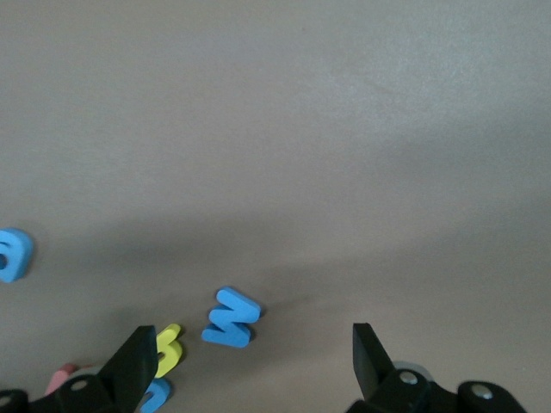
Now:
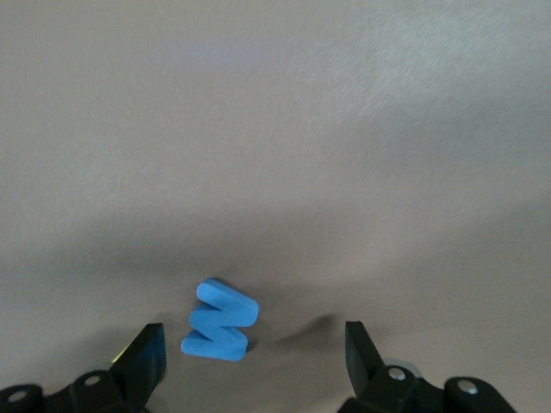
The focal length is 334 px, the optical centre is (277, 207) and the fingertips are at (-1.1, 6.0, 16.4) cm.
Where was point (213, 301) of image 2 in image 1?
[228, 303]
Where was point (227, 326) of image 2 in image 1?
[236, 322]
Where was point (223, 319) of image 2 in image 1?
[234, 317]
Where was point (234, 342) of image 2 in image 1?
[241, 334]
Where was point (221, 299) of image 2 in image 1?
[234, 302]
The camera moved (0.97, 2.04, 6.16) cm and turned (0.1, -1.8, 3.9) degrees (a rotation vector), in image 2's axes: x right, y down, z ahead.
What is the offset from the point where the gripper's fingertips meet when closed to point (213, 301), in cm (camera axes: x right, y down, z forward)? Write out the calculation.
Match in image 1: (228, 303)
Lens distortion: small
With the camera's turn undone = (228, 303) rotated by (-0.1, 1.8, -3.9) degrees = (245, 306)
Shift in x = 245 - 213 = 32 px
Pixels from centre = 245 - 277 = -32 px
Depth = (focal length × move right - pixels from centre × move ahead) / shift = (334 × 0.97 - (-32) × 6.16) / 32 = (323.98 - (-197.12)) / 32 = 521.1 / 32 = 16.3 cm
Right of the camera = (x - centre x) × depth / focal length = (213 - 277) × 16.3 / 334 = -3.1 cm
Down from the camera = (y - centre y) × depth / focal length = (301 - 207) × 16.3 / 334 = 4.6 cm
Offset = (right, down, depth) - fingertips = (-3.1, 4.6, 16.3) - (-1.1, 6.0, 16.4) = (-2.0, -1.4, -0.1) cm
Would the fingertips close on that exact spot? maybe
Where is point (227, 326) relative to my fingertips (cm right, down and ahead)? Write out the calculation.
Match in image 1: (236, 322)
Lens distortion: small
With the camera's turn undone = (236, 322) rotated by (-0.1, 1.8, -3.9) degrees = (254, 324)
Shift in x = 254 - 227 = 27 px
Pixels from centre = 254 - 277 = -23 px
Depth = (focal length × move right - pixels from centre × move ahead) / shift = (334 × 0.97 - (-23) × 6.16) / 27 = (323.98 - (-141.68)) / 27 = 465.66 / 27 = 17.2 cm
Right of the camera = (x - centre x) × depth / focal length = (227 - 277) × 17.2 / 334 = -2.6 cm
Down from the camera = (y - centre y) × depth / focal length = (326 - 207) × 17.2 / 334 = 6.1 cm
Offset = (right, down, depth) - fingertips = (-2.6, 6.1, 17.2) - (-1.1, 6.0, 16.4) = (-1.5, 0.1, 0.8) cm
Would the fingertips close on that exact spot? maybe
